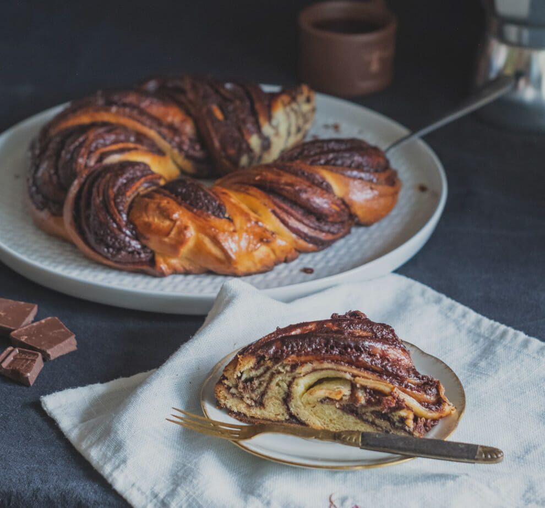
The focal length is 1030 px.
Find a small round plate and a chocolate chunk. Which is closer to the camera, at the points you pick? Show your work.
Small round plate: pixel (333, 449), depth ≈ 47.9 cm
Chocolate chunk: pixel (45, 338), depth ≈ 58.2 cm
Depths: 47.9 < 58.2
Closer to the camera: small round plate
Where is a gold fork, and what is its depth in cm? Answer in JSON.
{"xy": [345, 437], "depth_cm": 47.1}
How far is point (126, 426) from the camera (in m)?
0.505
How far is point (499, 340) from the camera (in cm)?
56.8
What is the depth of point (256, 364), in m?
0.501
